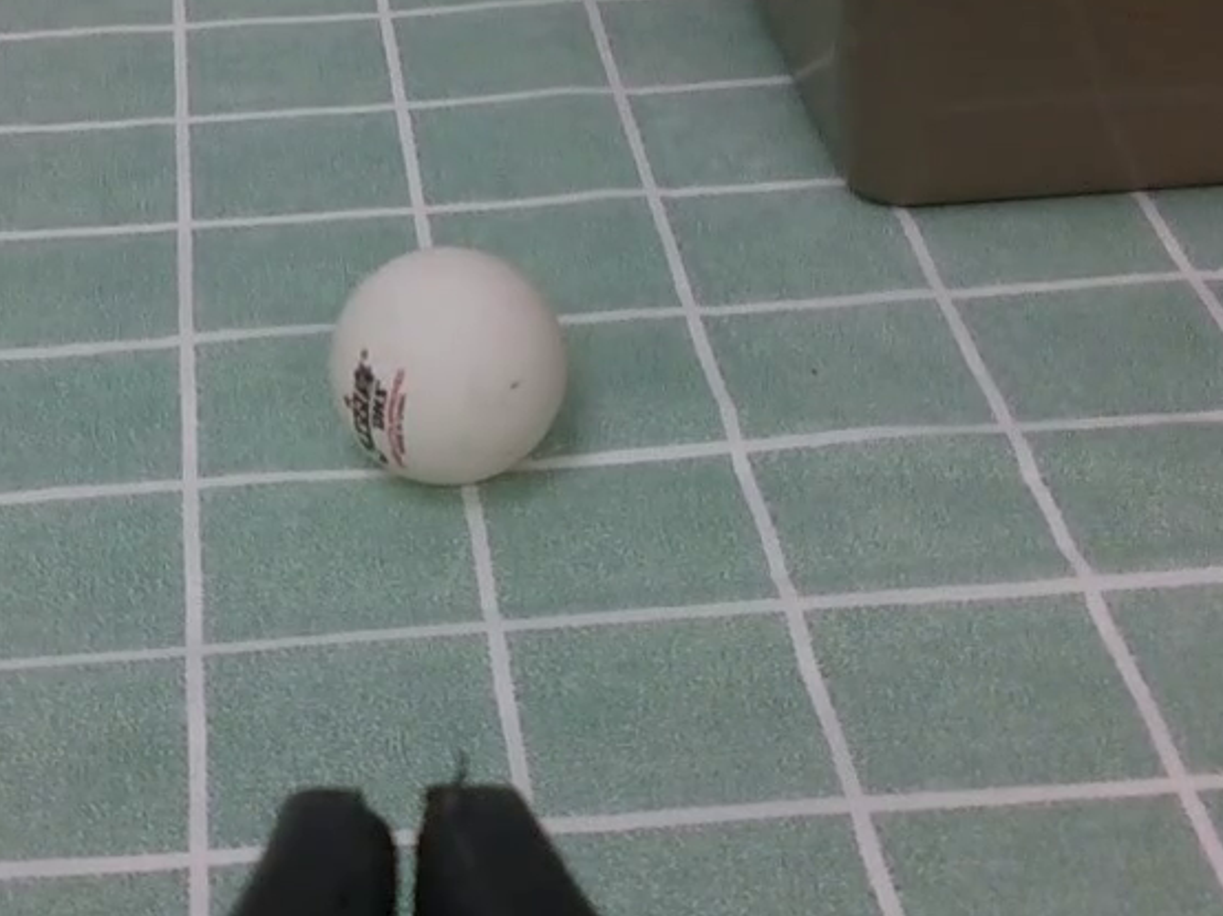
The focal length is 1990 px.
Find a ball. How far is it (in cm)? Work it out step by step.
Position in the image: (444, 332)
Edges: (330, 366), (566, 366)
Span in pixels = 566 - 330 = 236 px
Real span: about 3.8 cm
Distance = focal length * real span / span in pixels = 1990 * 3.8 / 236 = 32.0 cm
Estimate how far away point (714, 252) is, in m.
0.390
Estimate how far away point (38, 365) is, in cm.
36.3
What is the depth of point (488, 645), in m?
0.311
